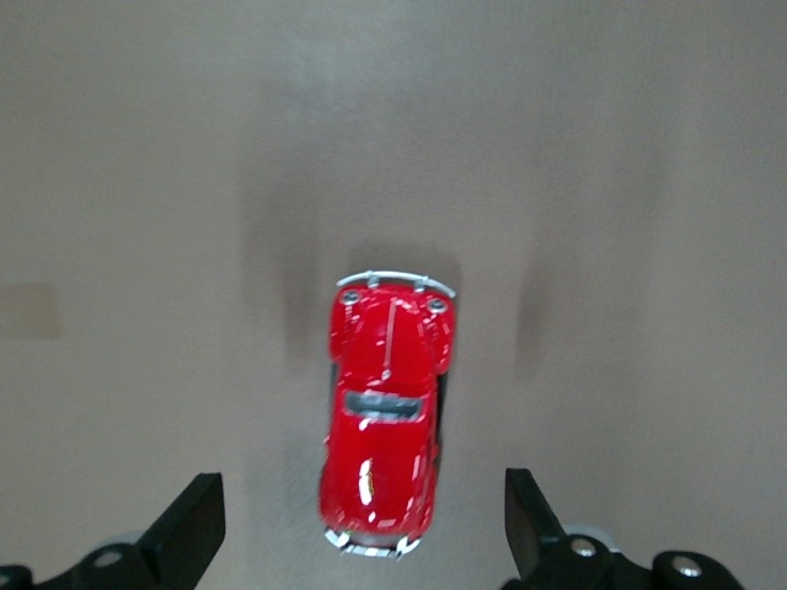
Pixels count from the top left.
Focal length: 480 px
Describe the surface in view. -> It is a plain, smooth greyish surface with some soft shadows and a faint tan patch at the left edge.
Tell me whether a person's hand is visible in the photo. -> No, there's no hand in view.
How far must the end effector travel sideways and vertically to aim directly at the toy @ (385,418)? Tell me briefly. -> Just 0.006 meters right and 0.023 meters up.
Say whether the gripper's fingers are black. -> Yes, the gripper fingers at the bottom of the photo are black.
